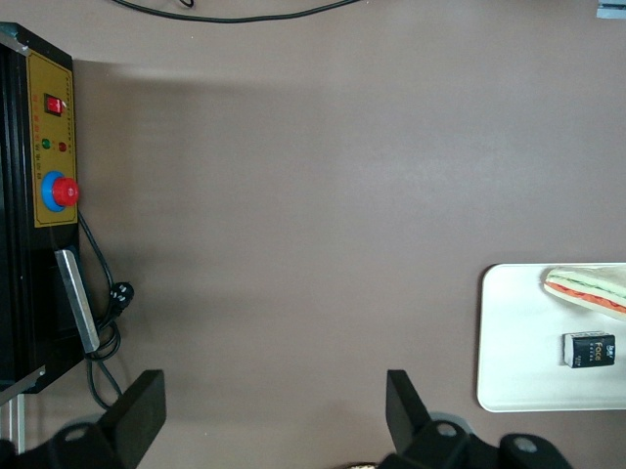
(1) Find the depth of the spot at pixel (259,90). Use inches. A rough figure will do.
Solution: 22in.
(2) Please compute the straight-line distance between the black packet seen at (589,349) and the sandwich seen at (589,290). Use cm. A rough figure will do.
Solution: 12cm.
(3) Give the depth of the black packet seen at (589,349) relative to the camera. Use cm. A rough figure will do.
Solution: 59cm.
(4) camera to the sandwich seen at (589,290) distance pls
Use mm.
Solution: 547mm.
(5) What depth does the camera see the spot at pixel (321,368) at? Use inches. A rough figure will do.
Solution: 25in.
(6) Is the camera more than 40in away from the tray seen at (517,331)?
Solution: No.
